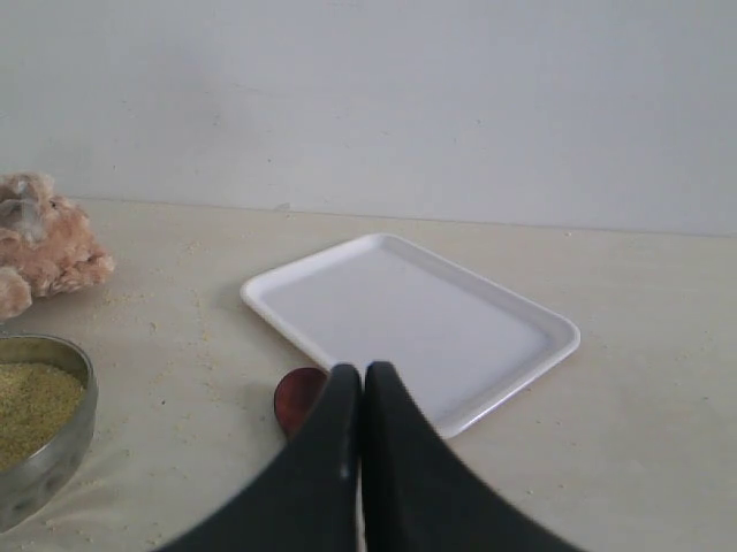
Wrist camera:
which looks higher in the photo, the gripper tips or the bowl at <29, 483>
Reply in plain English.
In the photo, the gripper tips appear higher than the bowl at <29, 483>.

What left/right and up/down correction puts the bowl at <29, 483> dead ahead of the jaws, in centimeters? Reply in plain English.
Move the gripper 17.3 cm to the left and 14.5 cm down.

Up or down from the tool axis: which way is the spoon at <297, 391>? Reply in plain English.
For pointing at the spoon at <297, 391>, the required vertical shift in the gripper frame is down.

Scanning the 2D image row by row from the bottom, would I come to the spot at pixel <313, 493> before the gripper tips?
Yes.

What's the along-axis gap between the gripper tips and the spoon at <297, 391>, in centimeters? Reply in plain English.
Around 23.3 cm to go.

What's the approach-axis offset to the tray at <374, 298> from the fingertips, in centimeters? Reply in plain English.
38.1 cm ahead.

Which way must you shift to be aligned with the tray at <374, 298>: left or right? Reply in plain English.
I'd say right.

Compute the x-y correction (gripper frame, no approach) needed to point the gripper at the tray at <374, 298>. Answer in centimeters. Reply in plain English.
The alignment correction needed for the tray at <374, 298> in the gripper frame is 1.3 cm to the right and 15.4 cm down.

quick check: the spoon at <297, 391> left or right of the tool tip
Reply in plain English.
Left, no doubt.

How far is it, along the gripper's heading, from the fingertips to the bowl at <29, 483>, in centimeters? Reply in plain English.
Something like 13.8 cm.

